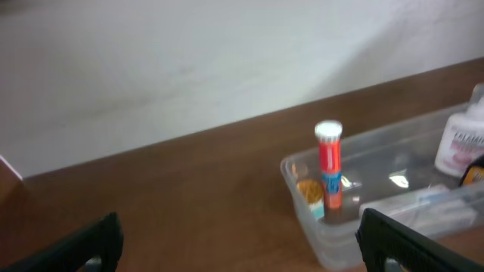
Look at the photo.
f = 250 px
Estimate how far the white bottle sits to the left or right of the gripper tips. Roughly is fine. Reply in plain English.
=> 32 centimeters right or so.
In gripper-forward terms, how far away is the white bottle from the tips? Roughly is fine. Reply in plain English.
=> Roughly 24 centimeters.
